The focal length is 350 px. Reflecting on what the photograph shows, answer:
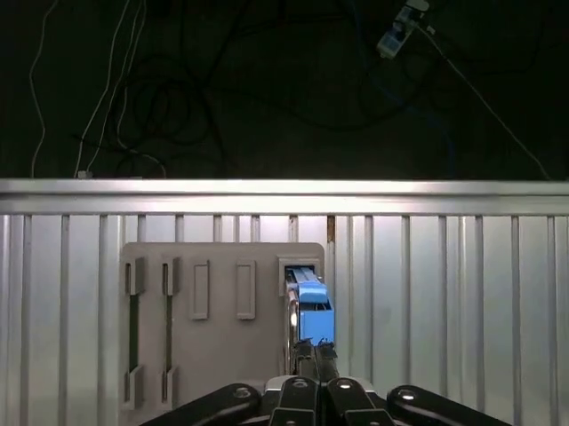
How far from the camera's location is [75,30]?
4.021ft

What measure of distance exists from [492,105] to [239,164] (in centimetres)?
91.3

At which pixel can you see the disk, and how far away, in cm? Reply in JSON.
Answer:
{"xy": [310, 309], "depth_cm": 21.2}

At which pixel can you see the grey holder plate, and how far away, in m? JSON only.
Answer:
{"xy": [223, 356], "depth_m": 0.356}

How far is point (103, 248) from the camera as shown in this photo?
1.205 ft

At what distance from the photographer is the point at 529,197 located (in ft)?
1.23

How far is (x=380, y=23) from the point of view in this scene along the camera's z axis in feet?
3.97

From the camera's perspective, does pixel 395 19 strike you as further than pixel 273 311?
Yes

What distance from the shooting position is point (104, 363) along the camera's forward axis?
36.2 centimetres

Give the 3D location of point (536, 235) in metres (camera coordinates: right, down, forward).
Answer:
(0.273, 0.020, 0.376)

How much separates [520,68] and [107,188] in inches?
56.07

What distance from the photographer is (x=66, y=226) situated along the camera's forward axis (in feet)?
1.21

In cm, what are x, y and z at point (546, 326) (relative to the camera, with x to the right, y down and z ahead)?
(28.2, 11.7, 37.4)

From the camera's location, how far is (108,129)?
121.2cm

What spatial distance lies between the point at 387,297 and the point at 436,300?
54 mm

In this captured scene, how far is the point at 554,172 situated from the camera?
1227 mm

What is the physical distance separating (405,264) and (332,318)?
0.627 ft

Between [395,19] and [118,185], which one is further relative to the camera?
[395,19]
